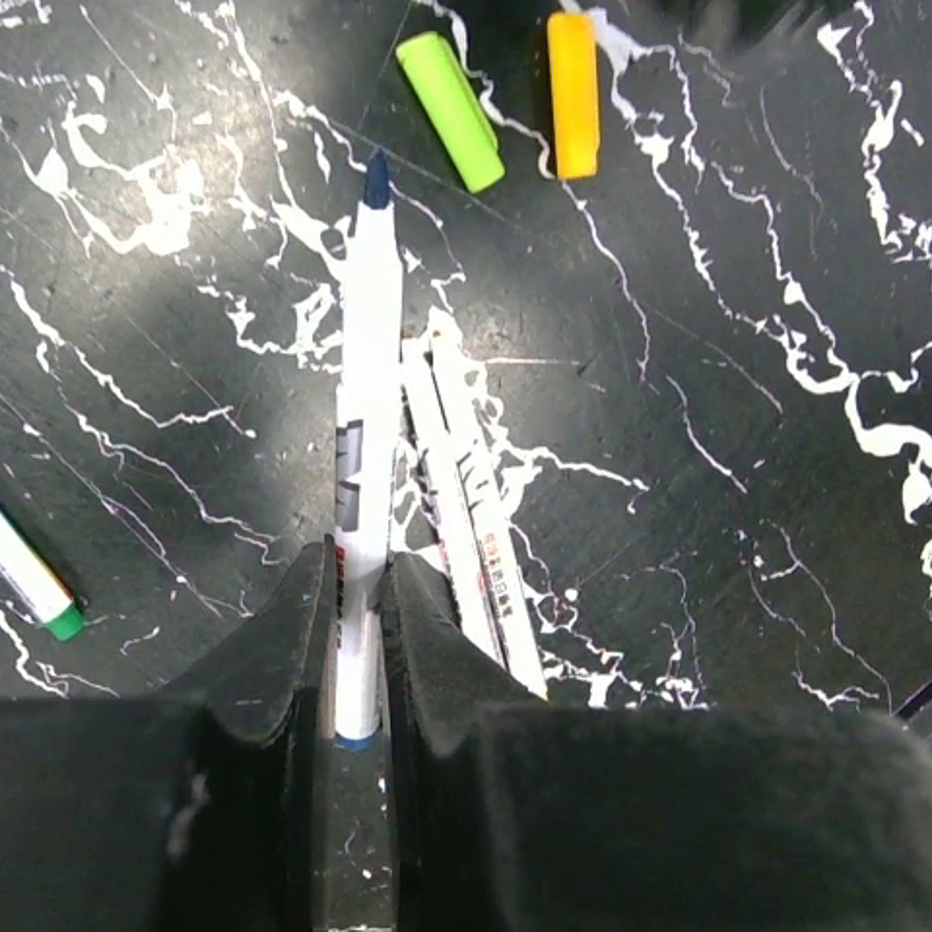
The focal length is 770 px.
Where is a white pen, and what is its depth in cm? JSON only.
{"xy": [367, 397], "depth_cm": 11.4}
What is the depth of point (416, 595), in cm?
11.7
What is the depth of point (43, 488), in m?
0.208
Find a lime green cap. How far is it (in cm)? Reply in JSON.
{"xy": [428, 59], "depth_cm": 19.6}
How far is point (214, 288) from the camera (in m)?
0.206
